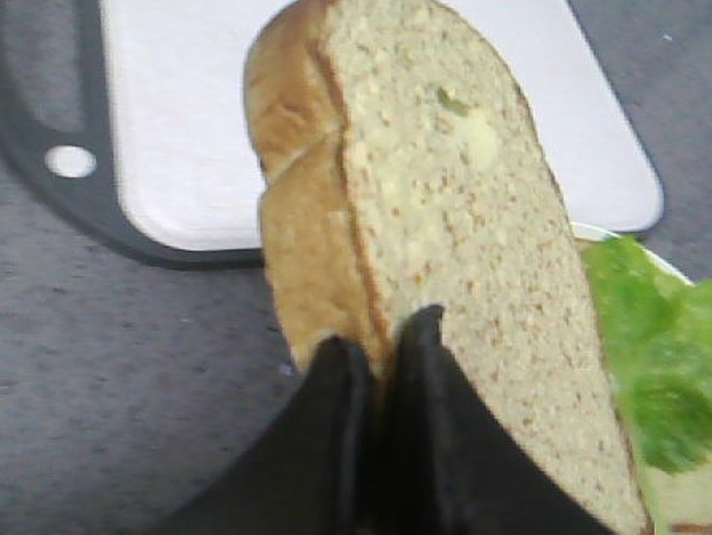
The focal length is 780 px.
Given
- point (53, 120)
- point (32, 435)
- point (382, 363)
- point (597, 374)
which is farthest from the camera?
point (53, 120)

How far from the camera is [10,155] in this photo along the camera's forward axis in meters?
0.310

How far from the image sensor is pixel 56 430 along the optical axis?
27.0cm

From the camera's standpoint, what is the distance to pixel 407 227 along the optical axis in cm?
12.7

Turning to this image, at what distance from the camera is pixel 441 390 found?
9.6 cm

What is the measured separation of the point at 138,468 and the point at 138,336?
0.160 ft

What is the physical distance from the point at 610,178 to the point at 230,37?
0.729ft

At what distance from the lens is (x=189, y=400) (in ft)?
0.956

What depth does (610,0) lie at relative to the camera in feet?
1.820

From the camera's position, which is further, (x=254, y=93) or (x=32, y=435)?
(x=32, y=435)

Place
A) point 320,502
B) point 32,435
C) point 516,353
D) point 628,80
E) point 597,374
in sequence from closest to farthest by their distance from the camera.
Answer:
point 320,502 → point 516,353 → point 597,374 → point 32,435 → point 628,80

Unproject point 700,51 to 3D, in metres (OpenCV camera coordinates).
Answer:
(0.255, -0.160, 0.565)

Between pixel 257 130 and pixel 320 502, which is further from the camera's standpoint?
pixel 257 130

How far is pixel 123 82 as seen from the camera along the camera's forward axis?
345mm

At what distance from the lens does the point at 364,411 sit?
0.330 ft

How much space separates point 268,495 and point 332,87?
69mm

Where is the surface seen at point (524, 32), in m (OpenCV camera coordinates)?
(0.105, -0.147, 0.480)

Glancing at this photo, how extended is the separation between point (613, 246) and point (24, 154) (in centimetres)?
25.0

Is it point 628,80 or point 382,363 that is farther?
point 628,80

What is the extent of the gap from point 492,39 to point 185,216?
0.239 metres

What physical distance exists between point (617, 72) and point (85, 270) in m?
0.368

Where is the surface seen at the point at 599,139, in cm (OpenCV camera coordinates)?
(14.3, -7.5, 45.2)

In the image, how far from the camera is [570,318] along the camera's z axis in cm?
16.9
